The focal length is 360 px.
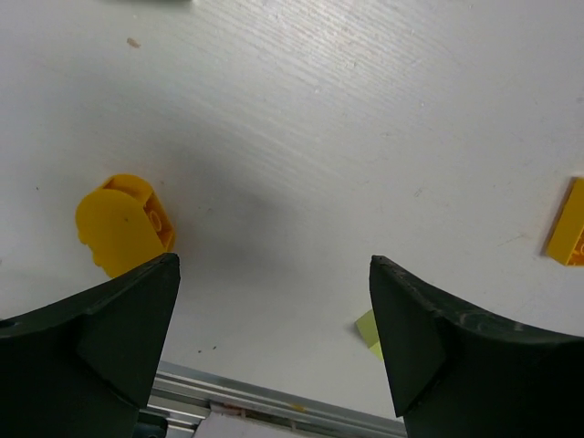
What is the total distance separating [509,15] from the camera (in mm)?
211

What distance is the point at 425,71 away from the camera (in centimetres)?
21.8

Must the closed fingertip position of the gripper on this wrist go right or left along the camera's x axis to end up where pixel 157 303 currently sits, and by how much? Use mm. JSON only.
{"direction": "left", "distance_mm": 40}

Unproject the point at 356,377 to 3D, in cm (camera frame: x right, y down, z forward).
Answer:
(6.2, 13.6, 31.2)

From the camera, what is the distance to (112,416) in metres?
0.10

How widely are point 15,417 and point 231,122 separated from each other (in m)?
0.18

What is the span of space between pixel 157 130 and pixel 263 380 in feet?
0.71

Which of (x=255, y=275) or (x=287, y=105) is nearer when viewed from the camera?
(x=287, y=105)

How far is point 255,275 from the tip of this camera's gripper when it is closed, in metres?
0.11

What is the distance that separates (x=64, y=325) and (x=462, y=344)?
0.08 meters

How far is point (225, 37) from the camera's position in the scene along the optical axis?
0.20 meters

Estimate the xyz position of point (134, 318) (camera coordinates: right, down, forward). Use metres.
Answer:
(-0.046, 0.029, 0.108)

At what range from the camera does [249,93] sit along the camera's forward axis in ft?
0.69

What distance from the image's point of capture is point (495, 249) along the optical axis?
10.91 inches

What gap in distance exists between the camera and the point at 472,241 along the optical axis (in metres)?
0.27

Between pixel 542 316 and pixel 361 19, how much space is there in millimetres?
291

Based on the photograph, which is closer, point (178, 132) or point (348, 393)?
point (178, 132)

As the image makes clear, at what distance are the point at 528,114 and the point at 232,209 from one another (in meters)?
0.21

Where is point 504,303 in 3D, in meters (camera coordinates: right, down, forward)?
(0.185, 0.068, 0.300)

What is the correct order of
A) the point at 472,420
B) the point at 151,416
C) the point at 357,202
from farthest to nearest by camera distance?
1. the point at 151,416
2. the point at 357,202
3. the point at 472,420

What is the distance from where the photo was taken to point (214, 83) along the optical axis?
8.09 inches

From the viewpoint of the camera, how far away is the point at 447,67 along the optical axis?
0.716 feet

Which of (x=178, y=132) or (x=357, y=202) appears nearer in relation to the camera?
(x=178, y=132)

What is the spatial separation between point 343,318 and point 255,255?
0.09 meters

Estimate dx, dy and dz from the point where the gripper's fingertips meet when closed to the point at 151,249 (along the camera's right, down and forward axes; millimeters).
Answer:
(-72, -1, 58)

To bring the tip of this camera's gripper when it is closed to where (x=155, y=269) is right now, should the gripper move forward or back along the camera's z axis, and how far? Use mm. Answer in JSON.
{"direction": "back", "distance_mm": 24}

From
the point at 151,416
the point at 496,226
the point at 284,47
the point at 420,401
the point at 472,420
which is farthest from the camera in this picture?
the point at 151,416
